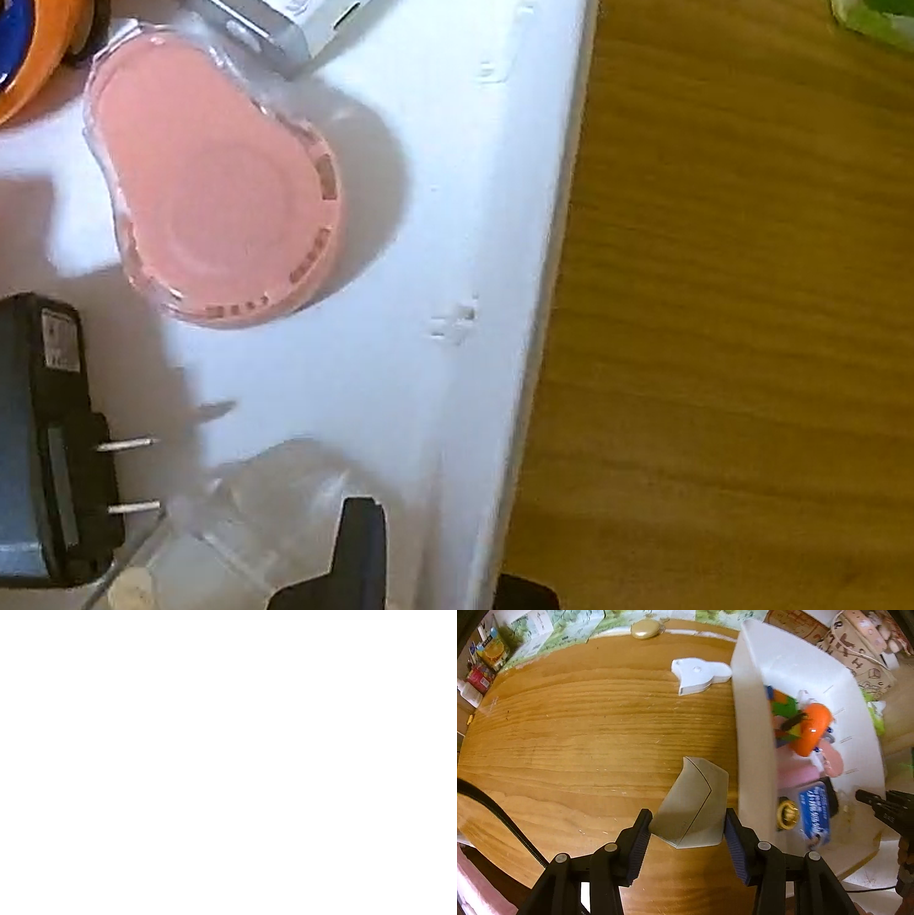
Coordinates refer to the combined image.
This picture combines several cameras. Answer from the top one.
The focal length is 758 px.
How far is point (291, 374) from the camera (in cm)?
15.5
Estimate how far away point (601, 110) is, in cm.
16.6
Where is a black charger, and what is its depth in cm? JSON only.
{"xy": [22, 440], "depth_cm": 13.2}
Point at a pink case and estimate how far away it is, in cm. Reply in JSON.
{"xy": [218, 207], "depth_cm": 14.8}
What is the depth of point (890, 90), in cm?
16.7
